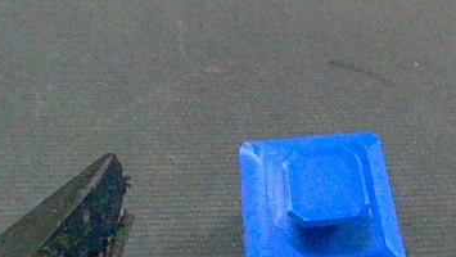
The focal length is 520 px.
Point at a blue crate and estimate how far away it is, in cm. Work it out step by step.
Pixel: (325, 256)
Opposite edges: (244, 235), (397, 221)
Size in pixels = √((397 − 244)² + (235 − 221)²) = 154 px
True size ≈ 4.4 cm
Depth = focal length × true size / size in pixels = 520 × 4.4 / 154 = 14.9 cm
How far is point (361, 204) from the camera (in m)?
0.138
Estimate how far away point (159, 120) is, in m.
0.249
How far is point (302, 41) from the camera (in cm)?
28.4
